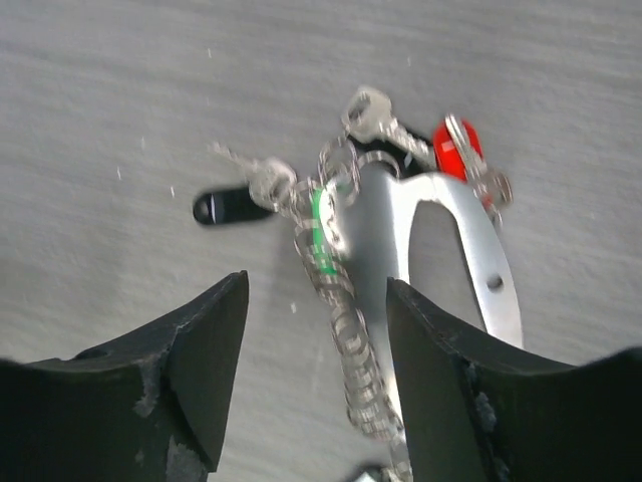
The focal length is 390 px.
- spatial distance point (561,265) to point (179,250) (inches): 8
- point (168,427)/point (496,182) farther from lens: point (496,182)
- camera depth of point (84,134) (inches): 9
- point (179,250) z distance from camera (inches): 9
- viewer distance to point (267,465) (inches): 9
- viewer distance to point (561,265) (inches): 8
